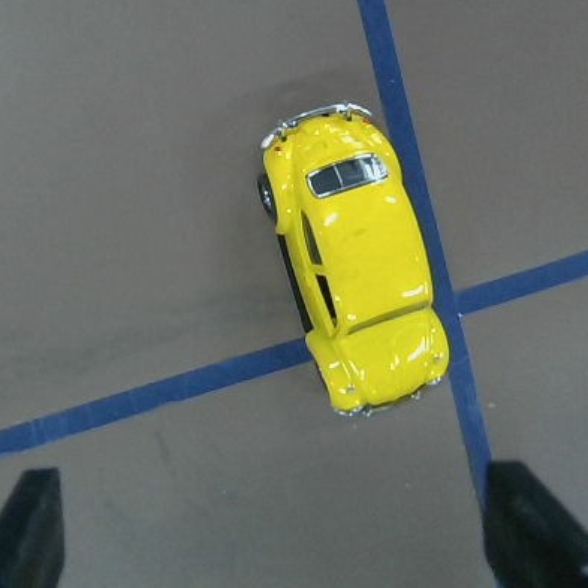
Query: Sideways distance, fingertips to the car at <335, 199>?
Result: 0.027 metres to the right
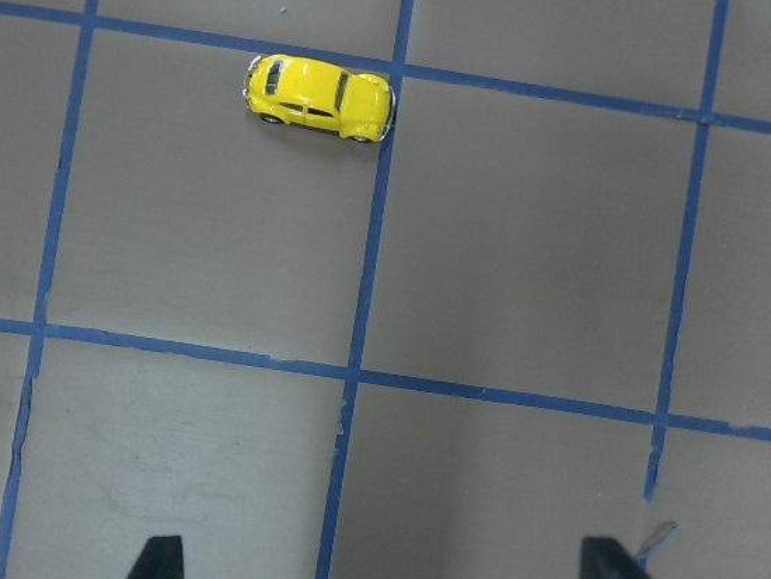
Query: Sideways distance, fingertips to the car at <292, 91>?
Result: 0.039 metres to the left
